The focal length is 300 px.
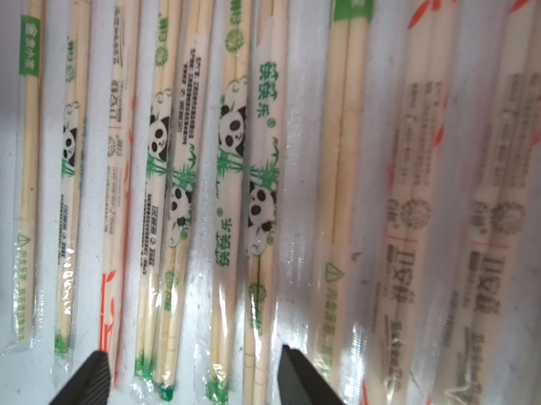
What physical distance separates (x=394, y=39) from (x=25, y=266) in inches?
7.93

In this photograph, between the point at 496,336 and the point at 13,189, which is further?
the point at 13,189

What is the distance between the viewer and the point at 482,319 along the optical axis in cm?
11.7

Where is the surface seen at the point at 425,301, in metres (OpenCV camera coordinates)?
(0.050, 0.032, 0.120)

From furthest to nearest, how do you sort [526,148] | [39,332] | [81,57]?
[39,332] → [81,57] → [526,148]

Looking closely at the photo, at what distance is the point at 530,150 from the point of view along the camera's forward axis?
10.9 centimetres

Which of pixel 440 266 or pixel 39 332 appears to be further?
pixel 39 332

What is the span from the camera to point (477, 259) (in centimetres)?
11.5

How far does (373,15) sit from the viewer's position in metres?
0.113

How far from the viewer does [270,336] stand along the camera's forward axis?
0.430 ft

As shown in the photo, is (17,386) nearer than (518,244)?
No

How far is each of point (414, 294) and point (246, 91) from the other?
0.297 ft

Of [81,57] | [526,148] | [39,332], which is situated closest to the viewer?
[526,148]

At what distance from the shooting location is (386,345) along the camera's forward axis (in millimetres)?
122

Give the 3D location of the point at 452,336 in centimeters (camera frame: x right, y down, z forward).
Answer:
(5.8, 4.2, 11.9)

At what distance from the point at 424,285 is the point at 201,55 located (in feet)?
0.376

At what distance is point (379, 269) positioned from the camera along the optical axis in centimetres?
12.1

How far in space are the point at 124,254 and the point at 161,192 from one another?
0.038 m

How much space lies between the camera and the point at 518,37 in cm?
10.6

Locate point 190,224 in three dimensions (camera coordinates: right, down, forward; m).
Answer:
(-0.037, 0.010, 0.134)

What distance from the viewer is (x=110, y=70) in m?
0.130

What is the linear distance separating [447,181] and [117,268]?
0.455 feet

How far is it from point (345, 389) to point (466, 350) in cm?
4.3
